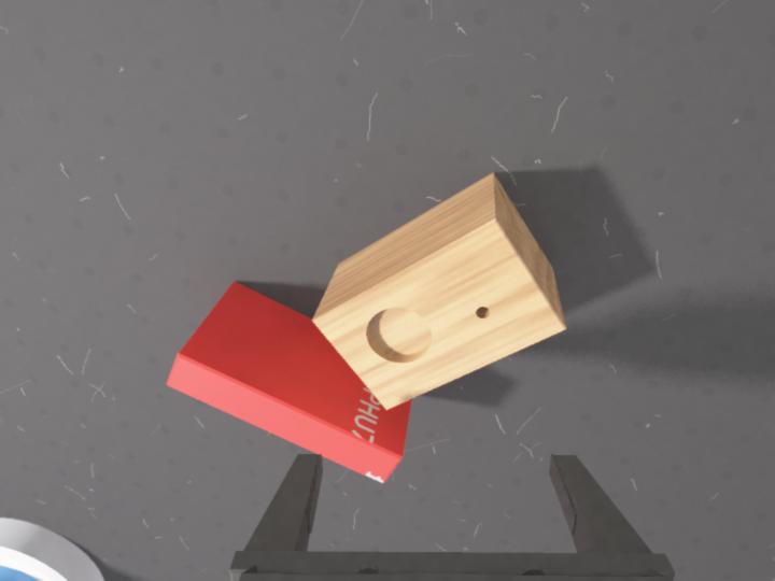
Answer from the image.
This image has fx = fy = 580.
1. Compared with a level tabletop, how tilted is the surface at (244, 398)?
0°
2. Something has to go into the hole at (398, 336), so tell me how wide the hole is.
0.8 in
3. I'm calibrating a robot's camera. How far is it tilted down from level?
59°
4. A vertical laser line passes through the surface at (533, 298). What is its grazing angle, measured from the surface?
90°
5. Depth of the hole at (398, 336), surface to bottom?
0.2 in
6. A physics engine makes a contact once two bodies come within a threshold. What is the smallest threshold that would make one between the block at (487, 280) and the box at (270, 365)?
0.3 in
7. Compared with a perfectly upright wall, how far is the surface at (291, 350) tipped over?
0°
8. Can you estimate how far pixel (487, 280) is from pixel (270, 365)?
3.2 in
